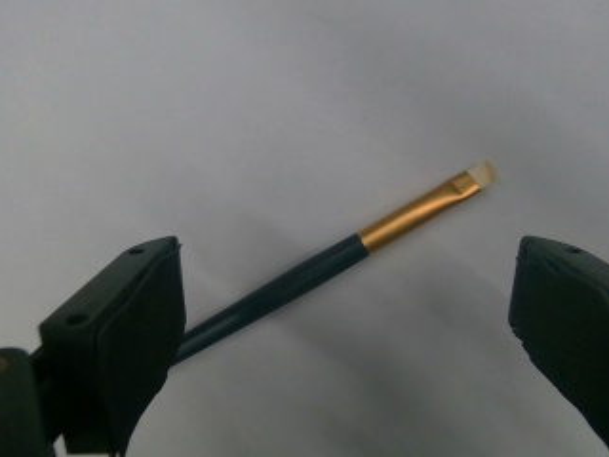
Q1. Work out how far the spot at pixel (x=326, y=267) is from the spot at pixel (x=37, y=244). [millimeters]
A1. Somewhere around 91 millimeters.

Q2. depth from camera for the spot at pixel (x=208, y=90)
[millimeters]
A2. 125 millimeters or so.

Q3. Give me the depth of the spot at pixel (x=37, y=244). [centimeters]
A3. The spot at pixel (x=37, y=244) sits about 13 centimeters away.

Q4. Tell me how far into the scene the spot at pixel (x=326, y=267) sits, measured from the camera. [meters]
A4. It's roughly 0.12 meters from the lens.

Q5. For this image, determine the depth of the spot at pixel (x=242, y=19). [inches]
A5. It's roughly 5 inches from the lens.

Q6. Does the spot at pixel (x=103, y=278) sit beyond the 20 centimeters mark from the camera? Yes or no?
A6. No

